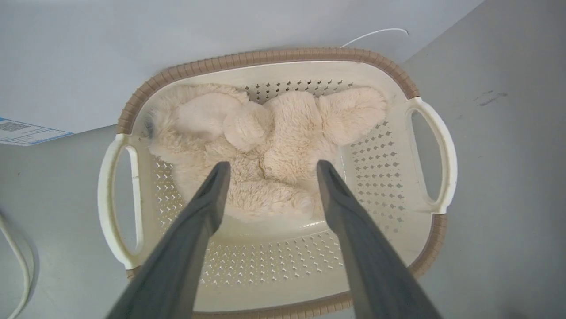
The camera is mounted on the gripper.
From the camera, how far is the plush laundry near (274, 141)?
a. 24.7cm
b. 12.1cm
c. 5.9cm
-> a. 24.7cm
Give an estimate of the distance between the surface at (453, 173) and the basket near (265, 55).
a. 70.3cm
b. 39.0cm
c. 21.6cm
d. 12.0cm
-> c. 21.6cm
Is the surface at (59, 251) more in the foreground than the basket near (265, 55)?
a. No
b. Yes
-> a. No
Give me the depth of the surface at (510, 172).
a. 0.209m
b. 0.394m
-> b. 0.394m
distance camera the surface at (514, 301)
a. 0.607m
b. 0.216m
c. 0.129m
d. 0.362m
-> d. 0.362m
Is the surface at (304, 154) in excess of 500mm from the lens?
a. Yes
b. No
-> b. No
